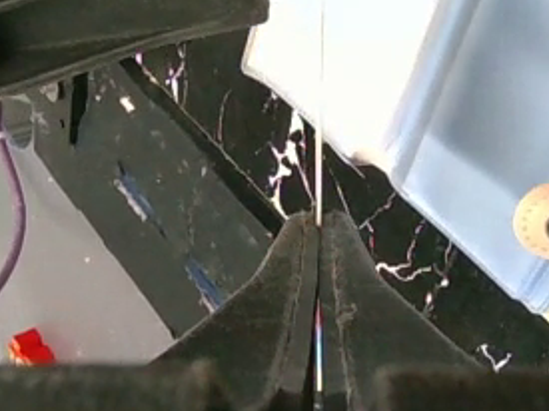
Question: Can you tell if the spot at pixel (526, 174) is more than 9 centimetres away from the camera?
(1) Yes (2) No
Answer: 1

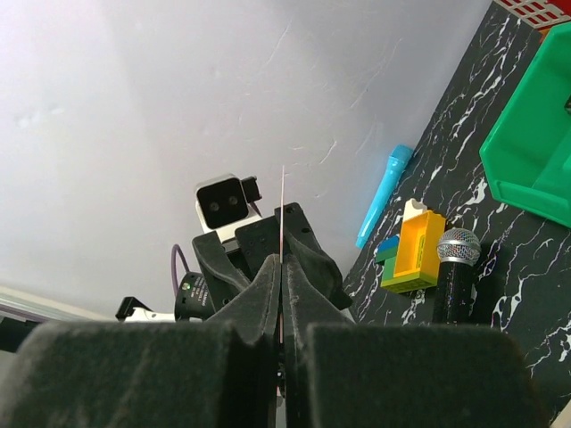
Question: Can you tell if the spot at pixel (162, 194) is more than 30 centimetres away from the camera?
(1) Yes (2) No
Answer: 1

